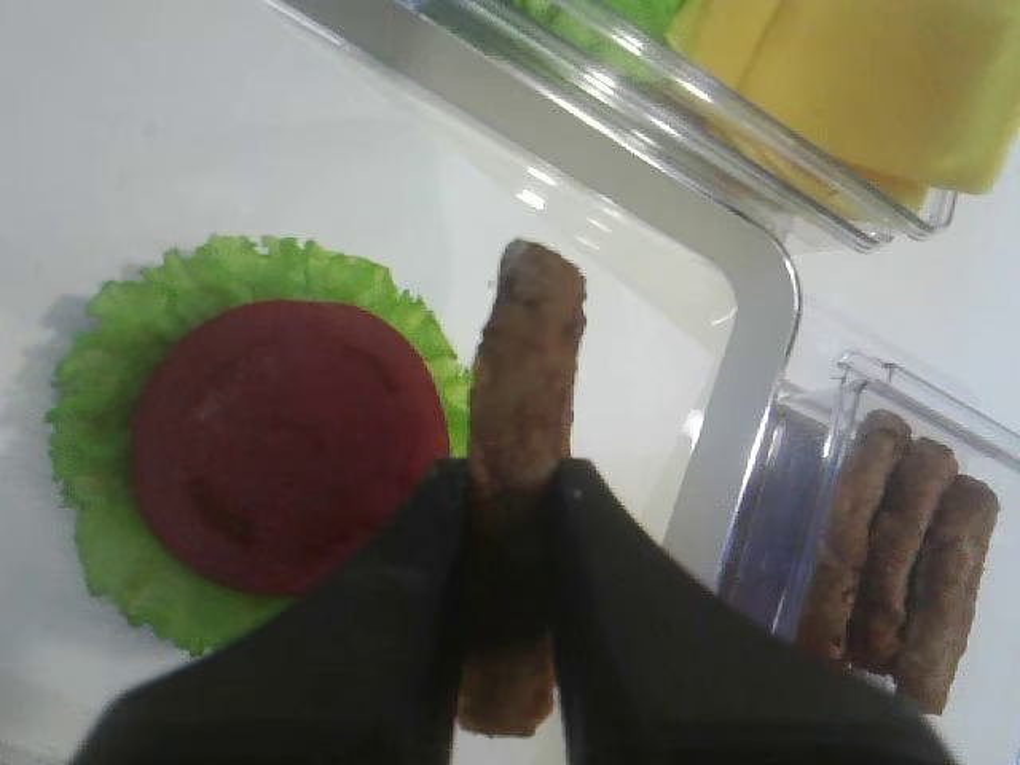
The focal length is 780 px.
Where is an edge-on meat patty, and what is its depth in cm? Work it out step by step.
Location: (526, 365)
Edges: (496, 733), (537, 244)
Size in the image = √((537 - 496)² + (733 - 244)²) = 491 px
True size ≈ 7.8 cm
Distance = focal length × true size / size in the image = 780 × 7.8 / 491 = 12.4 cm
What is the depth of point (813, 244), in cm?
29.6
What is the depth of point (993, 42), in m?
0.27
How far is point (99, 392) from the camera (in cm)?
19.3
